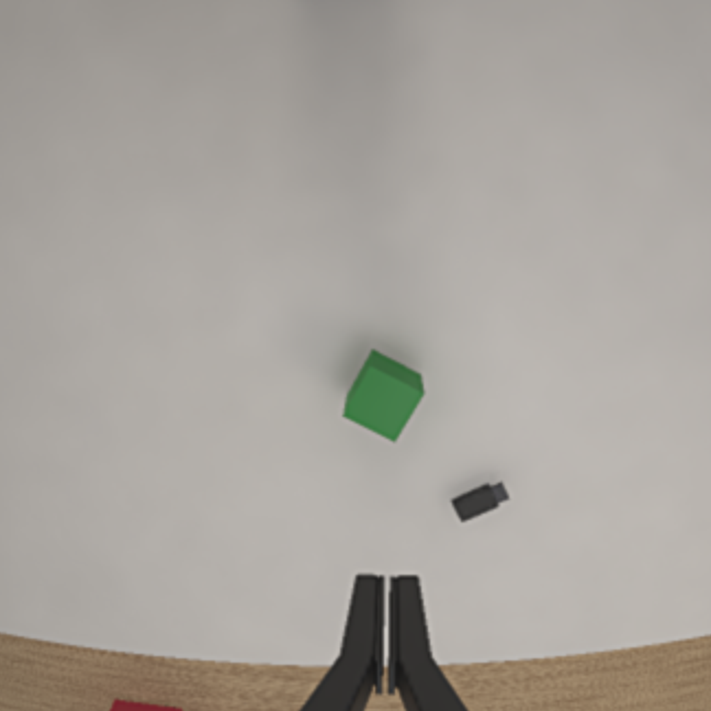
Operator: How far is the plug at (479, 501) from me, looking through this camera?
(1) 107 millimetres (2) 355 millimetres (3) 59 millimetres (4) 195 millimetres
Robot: (2)
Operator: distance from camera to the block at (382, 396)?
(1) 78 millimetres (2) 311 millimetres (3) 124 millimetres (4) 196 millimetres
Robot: (2)
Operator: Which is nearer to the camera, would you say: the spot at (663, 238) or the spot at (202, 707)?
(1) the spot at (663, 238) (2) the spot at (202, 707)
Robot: (1)
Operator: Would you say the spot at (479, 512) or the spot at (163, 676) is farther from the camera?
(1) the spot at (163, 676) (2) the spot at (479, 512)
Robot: (1)
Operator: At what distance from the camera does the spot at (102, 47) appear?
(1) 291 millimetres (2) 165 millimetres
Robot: (1)
